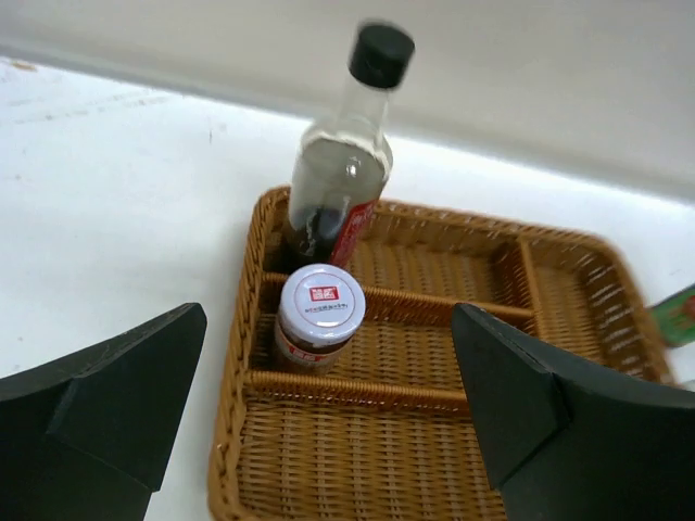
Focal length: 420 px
### So how far away from us is the wicker tray at x=327, y=389 in this picture?
0.320 meters.

### depth from camera for the short white-lidded red-labelled jar at x=316, y=315
0.297 meters.

### Please give distance of the wicker tray at x=327, y=389 from the short white-lidded red-labelled jar at x=316, y=315.
0.063 meters.

### Seen from the camera, which is farther off, pixel x=66, y=488 or pixel x=232, y=186?
Pixel x=232, y=186.

### I wonder if pixel x=622, y=64 is further away from the camera than pixel x=101, y=265. (Y/N)
Y.

### Of pixel x=245, y=96 and pixel x=337, y=202, is the latter farther from the camera? (Y/N)
N.

### depth from camera for pixel x=681, y=163
0.613 meters.

